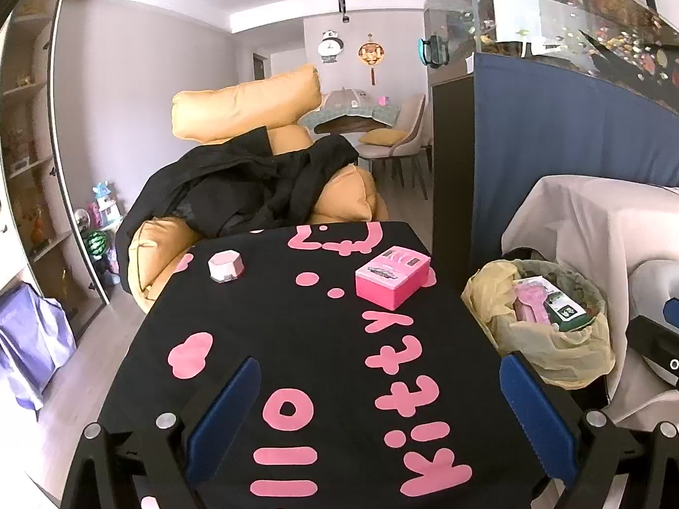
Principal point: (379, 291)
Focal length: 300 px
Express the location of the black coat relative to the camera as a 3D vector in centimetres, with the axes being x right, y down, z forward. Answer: -35.5, -25.0, 78.8
